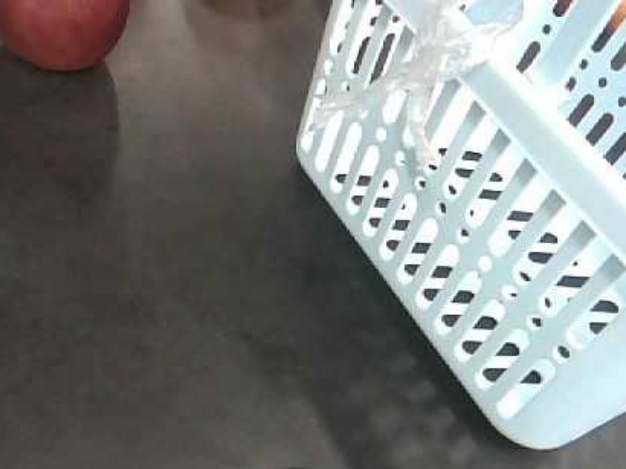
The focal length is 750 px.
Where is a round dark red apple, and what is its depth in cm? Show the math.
Pixel: (55, 34)
Opposite edges: (0, 35), (121, 35)
Span in the image = 121 - 0 = 121 px
Actual span ~ 6.4 cm
Depth = focal length * actual span / span in the image = 750 * 6.4 / 121 = 39.7 cm
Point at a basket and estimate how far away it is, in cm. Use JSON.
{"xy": [582, 251], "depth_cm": 26.8}
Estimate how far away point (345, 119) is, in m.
0.370
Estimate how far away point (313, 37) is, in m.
0.520
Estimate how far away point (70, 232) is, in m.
0.372
